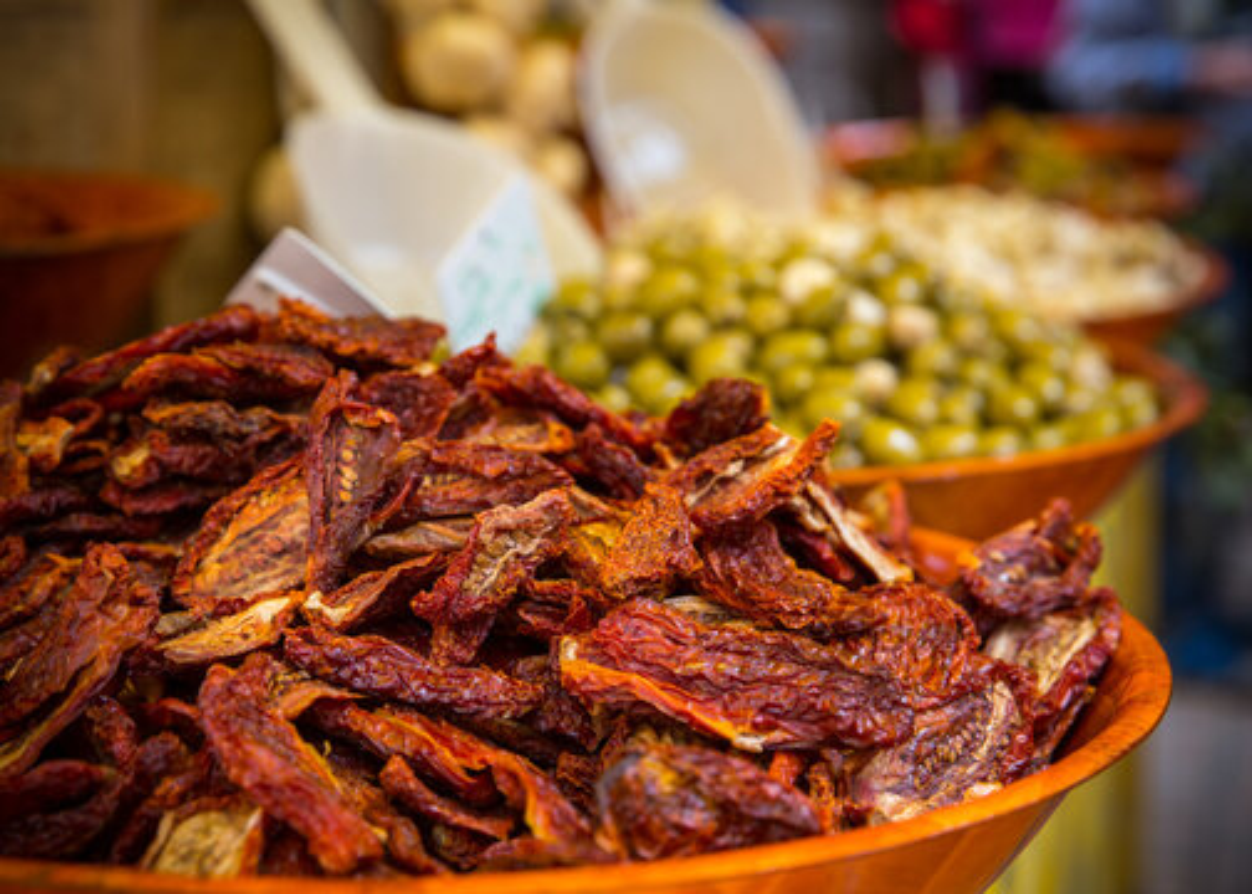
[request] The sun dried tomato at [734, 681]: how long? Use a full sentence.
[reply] Taking its longest dimension, the sun dried tomato at [734, 681] measures about 0.060 metres.
